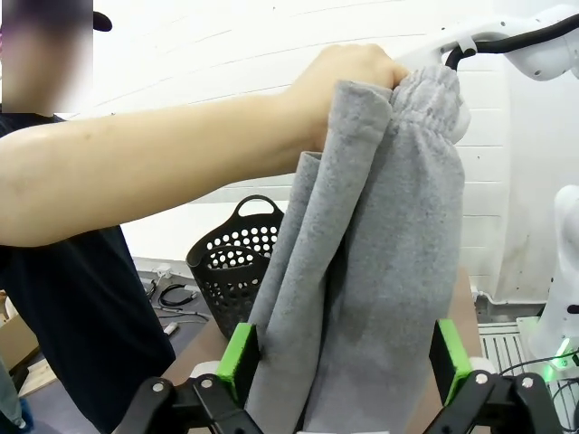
[request] What's the depth to the spot at (173, 278)?
[a] 133.4 inches
[b] 189.4 inches
[c] 269.0 inches
[d] 93.9 inches
[reply] d
[request] The spot at (476, 263) and the grey fabric @ (381, 270): which of them is farther from the lens?
[a] the spot at (476, 263)
[b] the grey fabric @ (381, 270)
[reply] a
[request] Estimate how far from the lens the spot at (416, 30) is.
[a] 55.6 inches
[b] 82.1 inches
[c] 121.1 inches
[d] 178.8 inches
[reply] a
[request] Which object lies further away from the lens, the spot at (565, 206) or the spot at (422, 316)?
[a] the spot at (422, 316)
[b] the spot at (565, 206)
[reply] b
[request] How far does the spot at (238, 19) lie from the point of view of this shot?
[a] 7.1 inches
[b] 64.0 inches
[c] 14.8 inches
[d] 30.8 inches
[reply] b
[request] Please tell me the depth of the spot at (17, 258) as seen from the camera.
[a] 5.3 inches
[b] 3.2 inches
[c] 8.9 inches
[d] 15.0 inches
[reply] d
